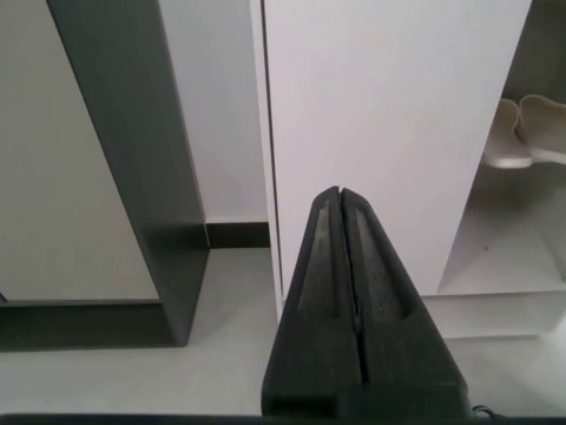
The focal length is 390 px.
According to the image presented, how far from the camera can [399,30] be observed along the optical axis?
12.73 inches

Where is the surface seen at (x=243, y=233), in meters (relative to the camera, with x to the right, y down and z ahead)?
(-0.079, 0.042, 0.796)

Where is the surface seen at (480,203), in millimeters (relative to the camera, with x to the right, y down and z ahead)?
(359, -16, 675)

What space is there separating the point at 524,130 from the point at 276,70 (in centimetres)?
35.2

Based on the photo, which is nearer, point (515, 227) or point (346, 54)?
point (346, 54)

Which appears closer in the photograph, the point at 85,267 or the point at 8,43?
the point at 8,43

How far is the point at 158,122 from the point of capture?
554 mm

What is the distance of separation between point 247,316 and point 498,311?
41.9 centimetres

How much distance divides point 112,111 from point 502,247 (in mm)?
589

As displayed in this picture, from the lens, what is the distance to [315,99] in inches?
14.42

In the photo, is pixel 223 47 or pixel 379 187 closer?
pixel 379 187

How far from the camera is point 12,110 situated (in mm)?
390

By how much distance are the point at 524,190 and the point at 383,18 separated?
509mm

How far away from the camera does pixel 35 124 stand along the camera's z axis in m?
0.398

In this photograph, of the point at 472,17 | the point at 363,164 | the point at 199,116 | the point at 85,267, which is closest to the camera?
the point at 472,17

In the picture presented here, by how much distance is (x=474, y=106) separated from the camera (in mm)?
360

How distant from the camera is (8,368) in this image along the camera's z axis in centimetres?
63.0

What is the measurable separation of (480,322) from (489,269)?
9.7 cm

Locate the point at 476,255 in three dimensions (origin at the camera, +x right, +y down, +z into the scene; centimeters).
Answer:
(31.0, 6.9, 59.2)

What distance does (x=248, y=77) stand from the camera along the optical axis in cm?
61.1

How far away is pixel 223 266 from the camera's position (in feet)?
2.535

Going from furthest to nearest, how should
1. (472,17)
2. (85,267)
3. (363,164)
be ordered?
(85,267) > (363,164) > (472,17)

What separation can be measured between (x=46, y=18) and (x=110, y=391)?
0.506m
